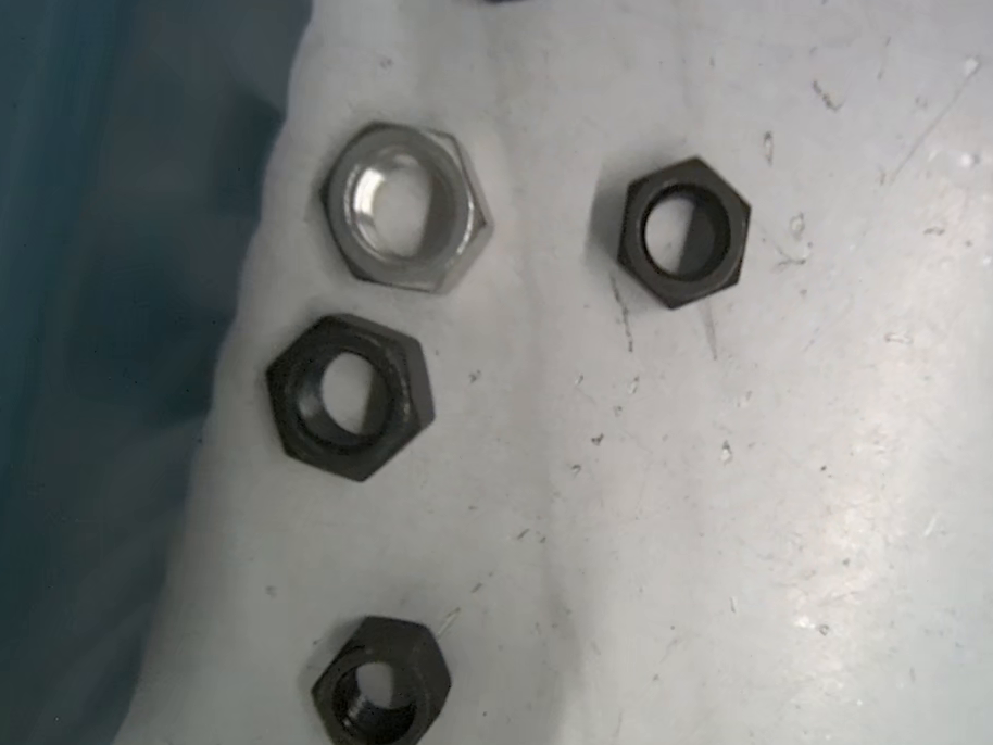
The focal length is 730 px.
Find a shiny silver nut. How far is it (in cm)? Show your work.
Pixel: (396, 155)
Edges: (324, 193), (491, 222)
Apparent size = √((491 − 324)² + (222 − 193)²) = 169 px
Actual size ≈ 2.6 cm
Depth = focal length × actual size ÷ apparent size = 730 × 2.6 ÷ 169 = 11.2 cm
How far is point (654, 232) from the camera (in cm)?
12.6
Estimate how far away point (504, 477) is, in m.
0.13
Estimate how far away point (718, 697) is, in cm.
14.1
